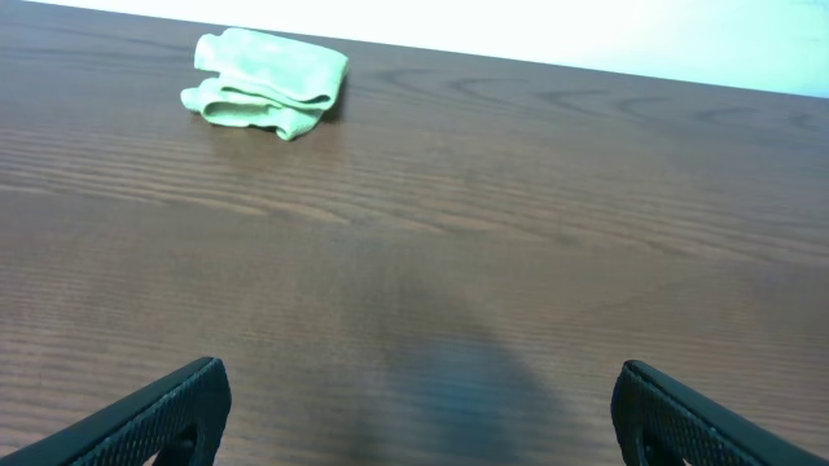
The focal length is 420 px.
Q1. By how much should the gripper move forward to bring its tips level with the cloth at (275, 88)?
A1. Roughly 320 mm ahead of the tips.

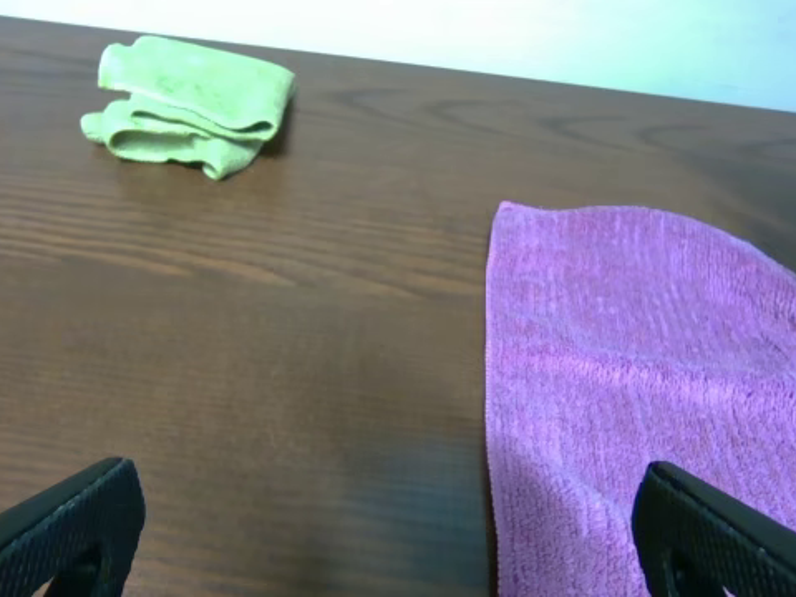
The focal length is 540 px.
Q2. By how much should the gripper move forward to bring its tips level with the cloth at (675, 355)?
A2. Roughly 195 mm ahead of the tips.

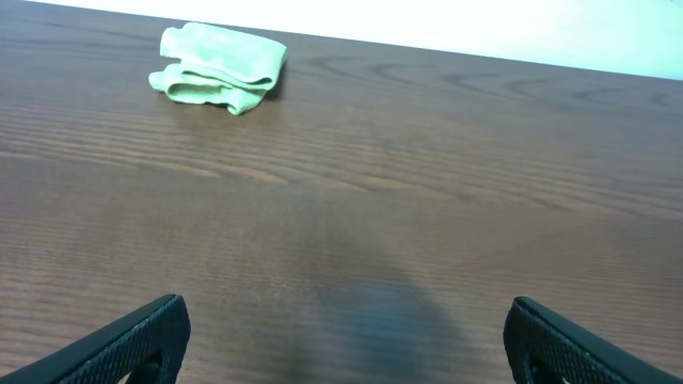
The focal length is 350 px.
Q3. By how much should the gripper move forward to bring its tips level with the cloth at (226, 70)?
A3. Roughly 322 mm ahead of the tips.

